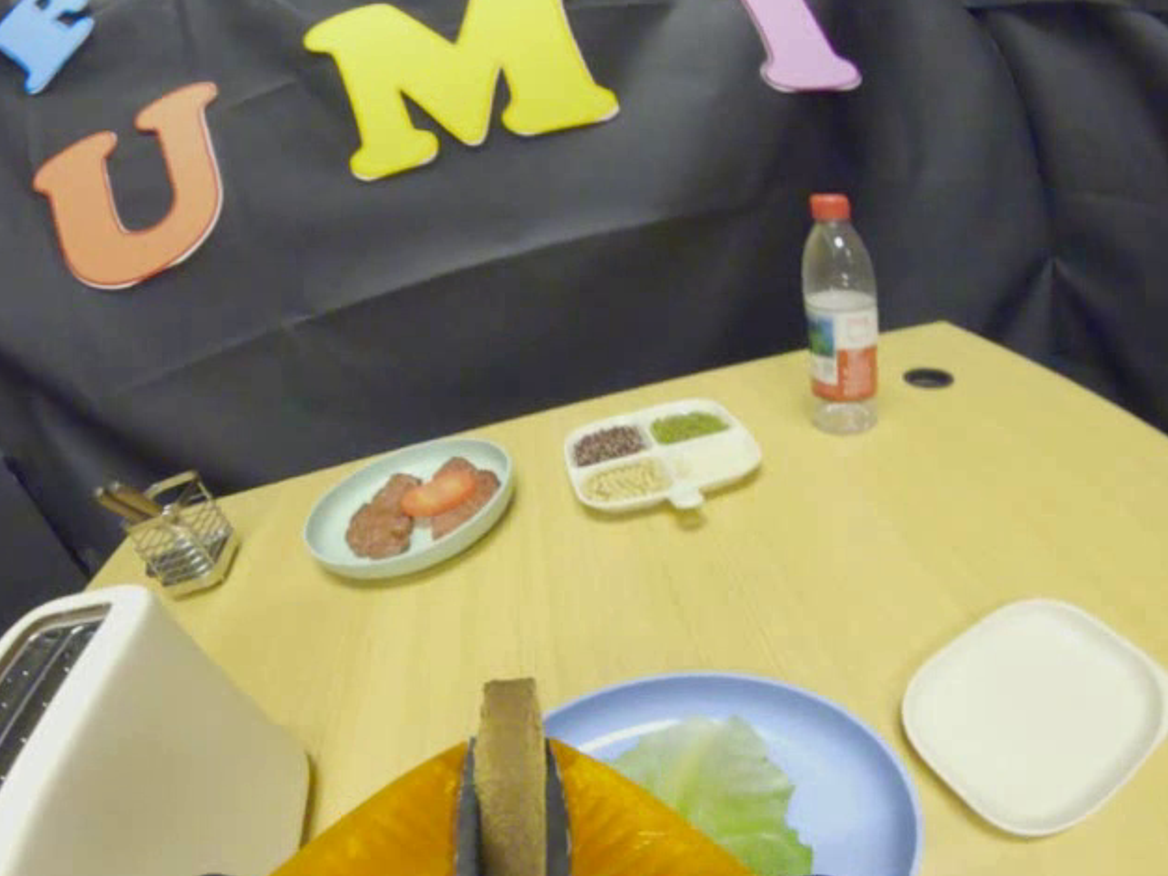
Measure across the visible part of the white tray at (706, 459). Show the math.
Physical size ≈ 16.8 cm
Opposite edges: (571, 480), (753, 439)
Size in pixels = √((753 - 571)² + (480 - 439)²) = 187 px
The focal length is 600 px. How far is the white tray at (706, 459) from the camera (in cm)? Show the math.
Depth = focal length × physical size / size in pixels = 600 × 16.8 / 187 = 53.9 cm
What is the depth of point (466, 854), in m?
0.086
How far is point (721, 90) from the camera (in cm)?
60.6
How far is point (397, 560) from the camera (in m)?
0.454
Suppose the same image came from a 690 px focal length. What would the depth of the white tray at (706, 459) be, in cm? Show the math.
Depth = focal length × physical size / size in pixels = 690 × 16.8 / 187 = 62.0 cm
